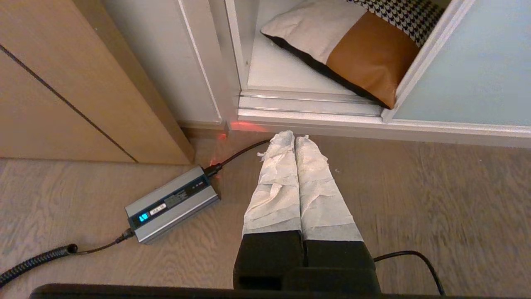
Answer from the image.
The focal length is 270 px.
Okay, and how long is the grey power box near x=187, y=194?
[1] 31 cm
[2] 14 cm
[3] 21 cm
3
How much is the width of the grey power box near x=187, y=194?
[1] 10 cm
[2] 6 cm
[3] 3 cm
1
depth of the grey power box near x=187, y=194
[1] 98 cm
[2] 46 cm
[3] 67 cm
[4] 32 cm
3
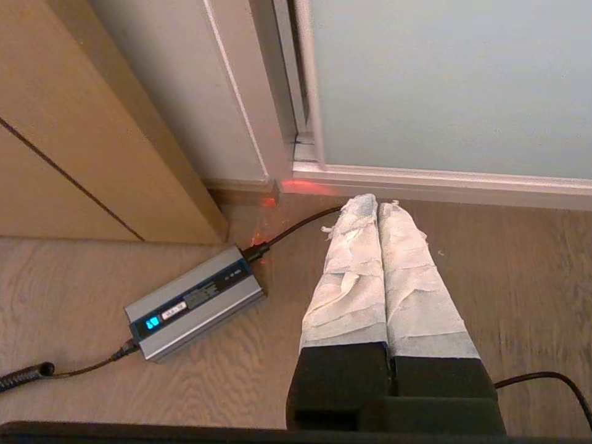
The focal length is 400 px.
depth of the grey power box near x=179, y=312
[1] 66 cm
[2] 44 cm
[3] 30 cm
1
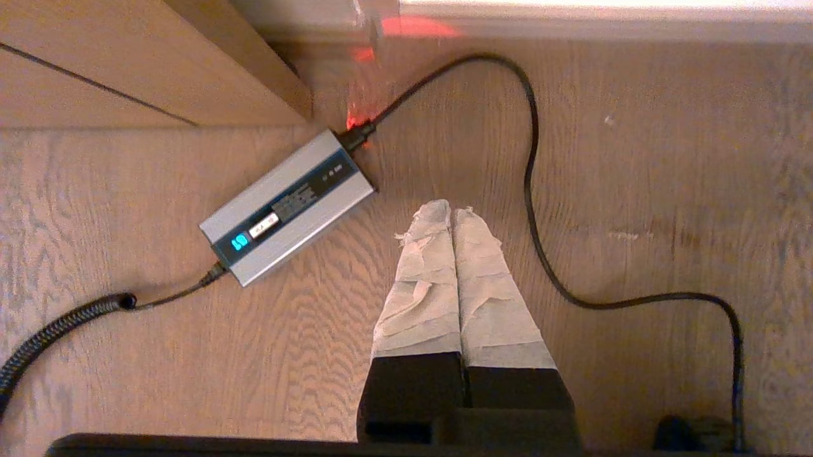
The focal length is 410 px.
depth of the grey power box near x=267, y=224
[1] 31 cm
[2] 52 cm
2
